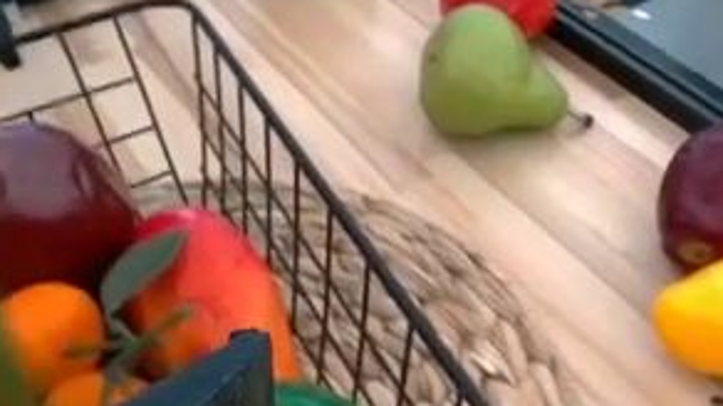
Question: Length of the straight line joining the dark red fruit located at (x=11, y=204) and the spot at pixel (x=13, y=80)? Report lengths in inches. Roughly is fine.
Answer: approx. 12 inches

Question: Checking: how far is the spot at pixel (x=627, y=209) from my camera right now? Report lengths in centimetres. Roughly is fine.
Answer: approx. 46 centimetres

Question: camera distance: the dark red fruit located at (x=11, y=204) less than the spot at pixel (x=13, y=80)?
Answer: yes

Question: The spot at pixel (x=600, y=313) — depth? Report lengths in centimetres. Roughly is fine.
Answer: approx. 41 centimetres

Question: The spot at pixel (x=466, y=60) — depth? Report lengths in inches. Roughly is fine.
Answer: approx. 18 inches

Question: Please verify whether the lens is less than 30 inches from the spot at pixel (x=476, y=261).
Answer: yes

